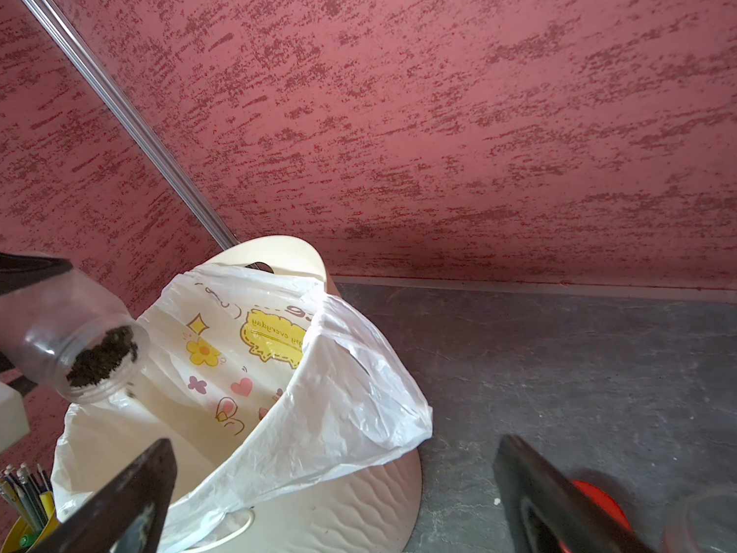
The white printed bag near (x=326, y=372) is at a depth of 8.1 inches.
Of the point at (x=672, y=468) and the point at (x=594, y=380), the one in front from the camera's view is the point at (x=672, y=468).
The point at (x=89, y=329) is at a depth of 8.4 inches.
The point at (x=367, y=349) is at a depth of 8.3 inches.
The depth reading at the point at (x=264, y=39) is 17.2 inches.
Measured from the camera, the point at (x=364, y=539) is 12.0 inches away.
